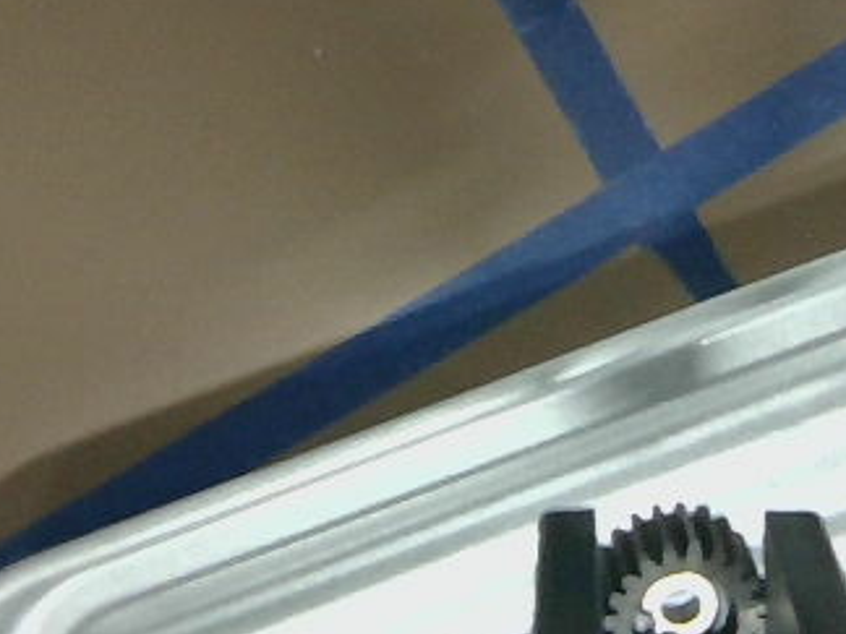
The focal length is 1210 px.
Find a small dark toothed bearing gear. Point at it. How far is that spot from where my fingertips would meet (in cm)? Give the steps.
Where the fingertips would meet: at (679, 590), depth ≈ 16.0 cm
Small dark toothed bearing gear: at (685, 598), depth ≈ 14.7 cm
Forward = object depth - fingertip depth = 14.7 - 16.0 = -1.3 cm
Right of the fingertips ≈ 0.0 cm
Down from the fingertips ≈ -0.4 cm
Total distance = sqrt(forward^2 + right^2 + down^2) = sqrt((-1.3)^2 + 0.0^2 + (-0.4)^2) = 1.4 cm
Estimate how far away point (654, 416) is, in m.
0.19
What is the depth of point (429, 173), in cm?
18.1
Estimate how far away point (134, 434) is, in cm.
18.4
